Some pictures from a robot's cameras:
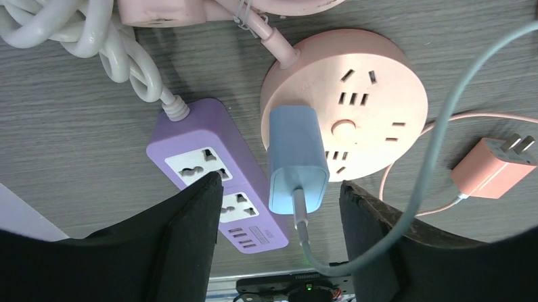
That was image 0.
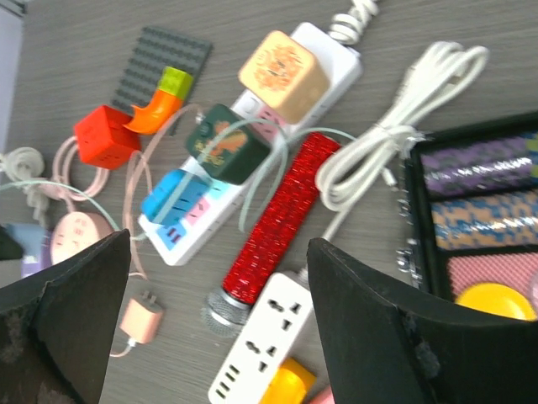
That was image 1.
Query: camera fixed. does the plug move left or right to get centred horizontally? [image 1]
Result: right
